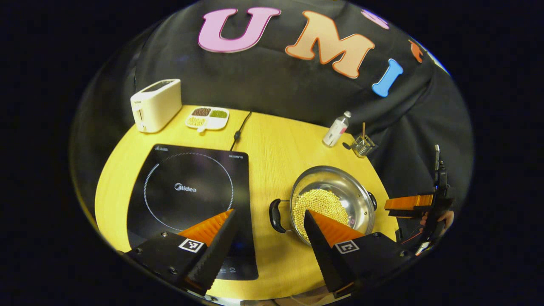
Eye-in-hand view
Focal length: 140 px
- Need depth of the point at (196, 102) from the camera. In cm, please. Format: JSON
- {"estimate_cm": 50.2}
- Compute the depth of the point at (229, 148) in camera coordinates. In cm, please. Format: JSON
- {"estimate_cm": 40.5}
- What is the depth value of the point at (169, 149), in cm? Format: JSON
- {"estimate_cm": 27.0}
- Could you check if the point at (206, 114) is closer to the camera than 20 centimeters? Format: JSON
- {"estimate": false}
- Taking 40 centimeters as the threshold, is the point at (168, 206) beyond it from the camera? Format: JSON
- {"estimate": false}
